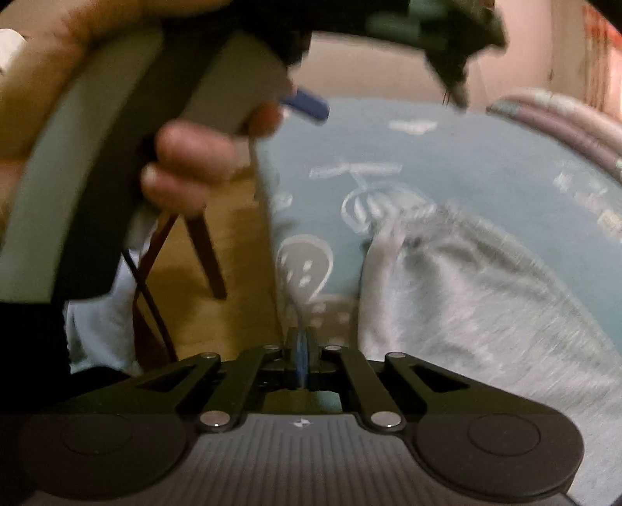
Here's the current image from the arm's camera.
[request] Tell which is farther away: the surface at (321, 92) or the surface at (283, 169).
[reply] The surface at (321, 92).
[request] Camera-to-surface at (378, 174) range?
[reply] 13.5 in.
[request] Could you estimate how far the surface at (449, 175) is from the camera?
[reply] 13.3 in.
